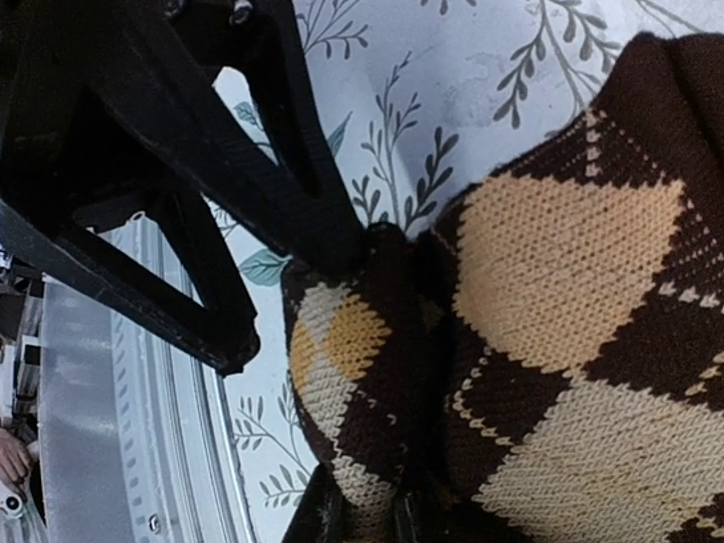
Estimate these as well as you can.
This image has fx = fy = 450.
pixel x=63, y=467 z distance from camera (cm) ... 35.7
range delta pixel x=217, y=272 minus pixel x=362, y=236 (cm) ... 2.6
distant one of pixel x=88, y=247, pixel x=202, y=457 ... pixel x=202, y=457
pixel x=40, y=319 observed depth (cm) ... 57.5
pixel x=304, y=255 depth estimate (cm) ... 8.2
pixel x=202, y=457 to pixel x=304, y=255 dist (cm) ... 12.8
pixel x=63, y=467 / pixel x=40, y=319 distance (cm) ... 31.7
